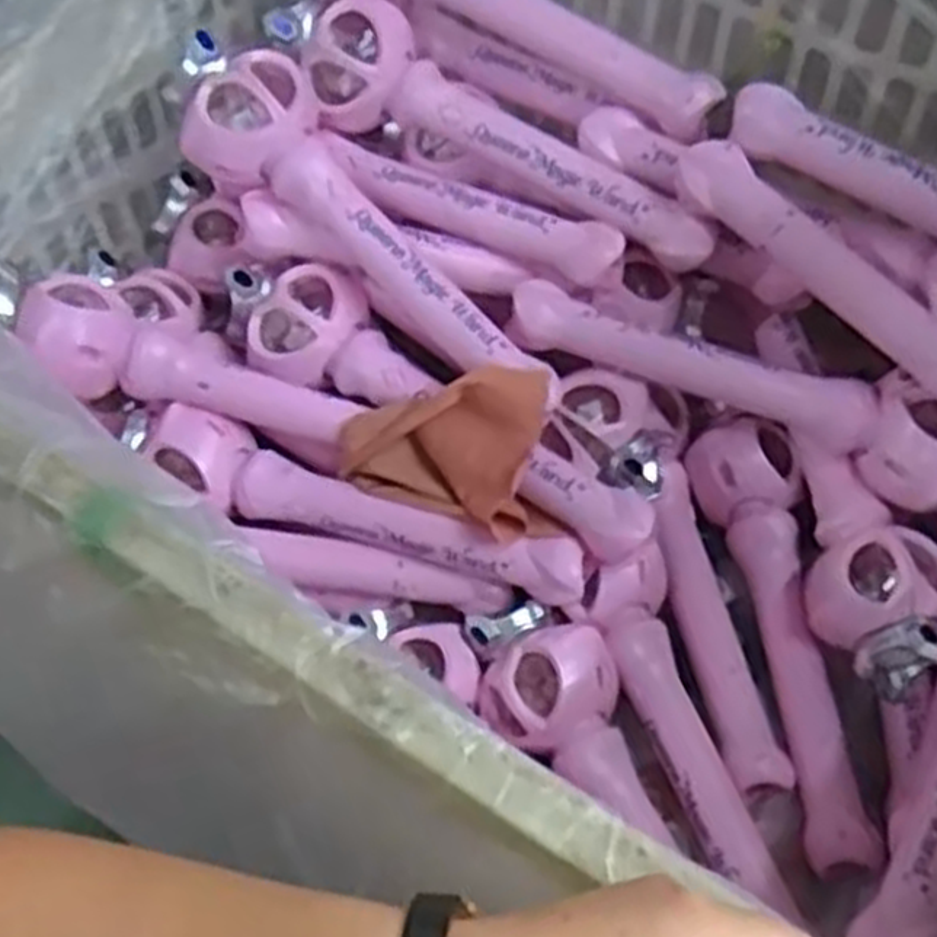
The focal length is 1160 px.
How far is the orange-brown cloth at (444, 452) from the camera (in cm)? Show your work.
Endpoints: (336, 442), (539, 441)
Actual span ~ 14.1 cm
Span in pixels = sqrt((539 - 336)**2 + (442 - 441)**2) = 203 px
Depth = focal length * actual span / span in pixels = 1160 * 14.1 / 203 = 80.6 cm
